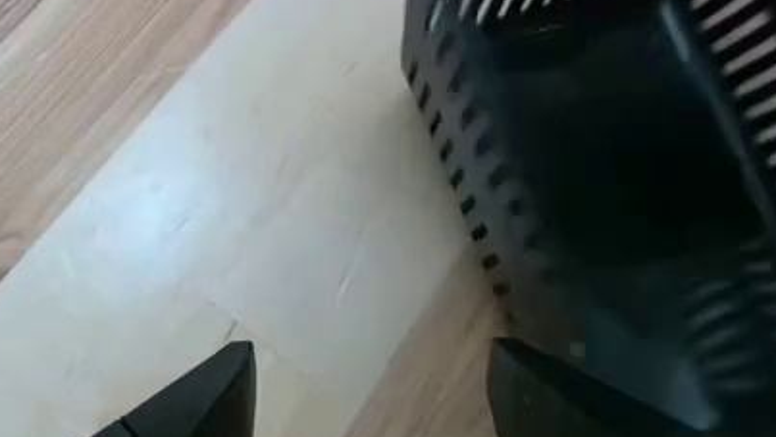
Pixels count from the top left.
Approach-axis distance from fingertips to the black basket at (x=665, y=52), please. Reply in plain English. -> Looks like 7.8 centimetres.
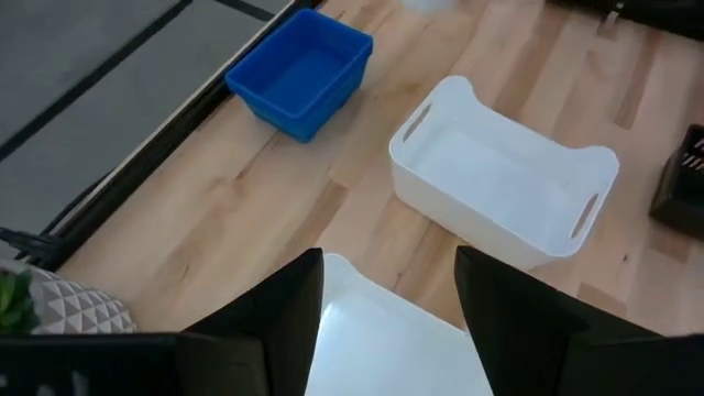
Approach-axis distance from fingertips to the black basket at (x=678, y=199), please. Reply in plain English. -> Looks like 23.9 centimetres.
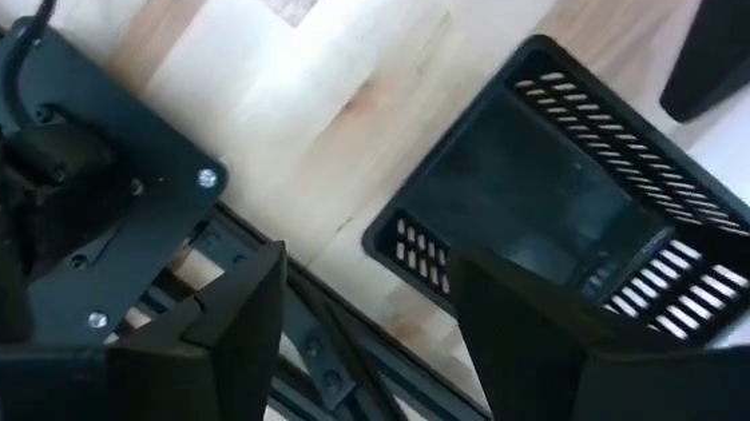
Approach-axis distance from fingertips to the black basket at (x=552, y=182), please. Reply in plain English. -> Looks like 12.3 centimetres.
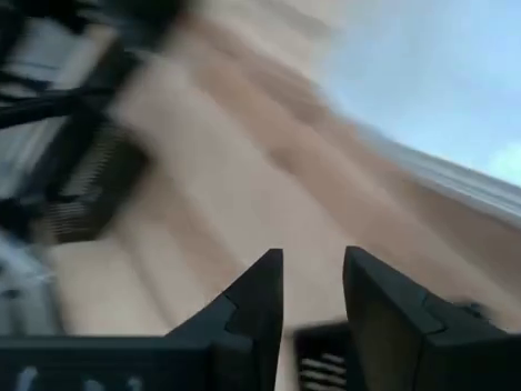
Approach-axis distance from fingertips to the black basket at (x=331, y=378), please. Reply in plain English. -> Looks like 7.3 centimetres.
